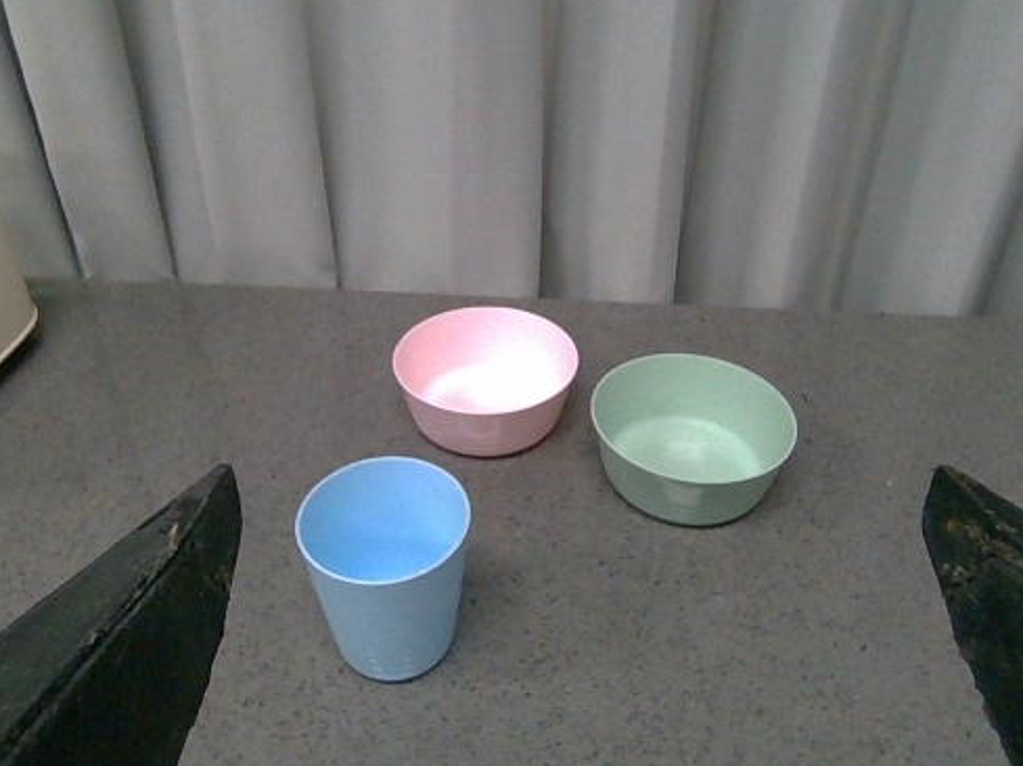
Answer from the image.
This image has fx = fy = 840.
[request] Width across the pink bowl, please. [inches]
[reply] roughly 4.4 inches
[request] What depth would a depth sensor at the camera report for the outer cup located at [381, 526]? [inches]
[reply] Around 16.2 inches.
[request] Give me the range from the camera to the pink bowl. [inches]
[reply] Around 23.1 inches.
